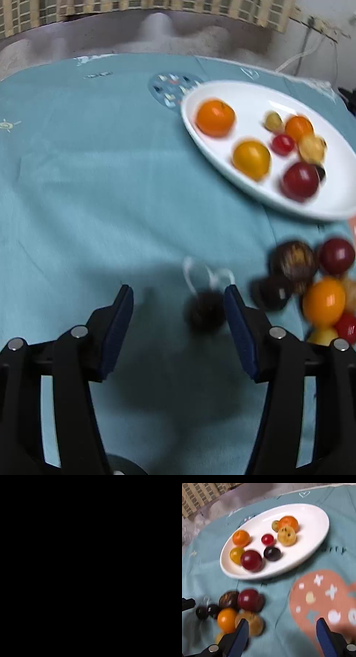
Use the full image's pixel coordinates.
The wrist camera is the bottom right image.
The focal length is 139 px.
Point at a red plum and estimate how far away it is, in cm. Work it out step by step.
Location: (251, 560)
Opposite edges: (251, 549), (251, 571)
Size in the image = 571 - 549 = 22 px
Physical size ≈ 3.9 cm
Depth = focal length × physical size / size in the image = 139 × 3.9 / 22 = 24.6 cm
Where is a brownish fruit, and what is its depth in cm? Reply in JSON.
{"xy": [252, 622], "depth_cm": 17.9}
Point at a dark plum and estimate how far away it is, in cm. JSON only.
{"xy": [272, 553], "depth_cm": 24.5}
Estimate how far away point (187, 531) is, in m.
0.946
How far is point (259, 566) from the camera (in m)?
0.245
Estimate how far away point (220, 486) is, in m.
0.707
